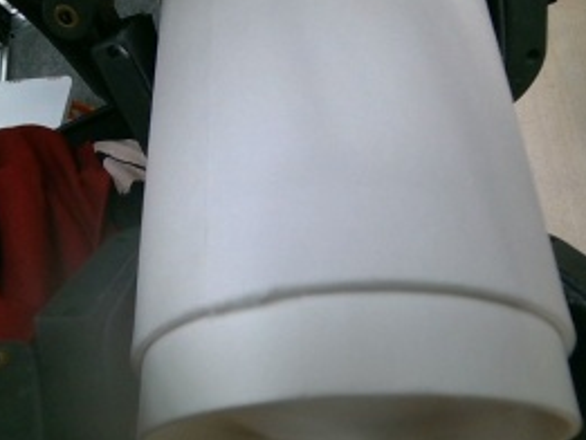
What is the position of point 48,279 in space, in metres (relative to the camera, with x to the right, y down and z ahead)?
(-0.127, 0.031, 0.251)

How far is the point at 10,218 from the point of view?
264 millimetres

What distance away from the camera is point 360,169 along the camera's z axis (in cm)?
5.8

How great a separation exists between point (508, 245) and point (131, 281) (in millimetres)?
54

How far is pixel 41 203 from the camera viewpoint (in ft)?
0.92

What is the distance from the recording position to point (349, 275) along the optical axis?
5.3 centimetres

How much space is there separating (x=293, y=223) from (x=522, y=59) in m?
0.08

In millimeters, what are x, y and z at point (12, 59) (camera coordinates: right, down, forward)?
(-765, -438, 1315)

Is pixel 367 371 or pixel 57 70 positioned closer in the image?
pixel 367 371

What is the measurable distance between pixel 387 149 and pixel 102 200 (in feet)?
0.93

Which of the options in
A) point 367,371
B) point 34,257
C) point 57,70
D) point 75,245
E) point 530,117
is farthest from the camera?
point 57,70

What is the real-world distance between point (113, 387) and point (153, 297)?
0.02 meters

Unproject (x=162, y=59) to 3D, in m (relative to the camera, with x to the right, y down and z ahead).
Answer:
(-0.021, -0.026, 0.078)

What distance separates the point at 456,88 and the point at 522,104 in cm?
14.5

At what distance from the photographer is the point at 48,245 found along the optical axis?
26.5cm

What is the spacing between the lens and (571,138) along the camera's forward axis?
0.18 meters

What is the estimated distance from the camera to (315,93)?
62 mm

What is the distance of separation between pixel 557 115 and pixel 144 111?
154 mm

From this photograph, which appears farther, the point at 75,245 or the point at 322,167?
the point at 75,245

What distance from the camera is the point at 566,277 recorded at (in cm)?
7.6

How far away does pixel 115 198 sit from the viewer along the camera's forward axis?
320 mm

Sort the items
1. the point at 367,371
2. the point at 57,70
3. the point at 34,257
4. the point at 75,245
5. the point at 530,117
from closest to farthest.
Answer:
the point at 367,371 < the point at 530,117 < the point at 34,257 < the point at 75,245 < the point at 57,70

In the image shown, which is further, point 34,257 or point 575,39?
point 34,257
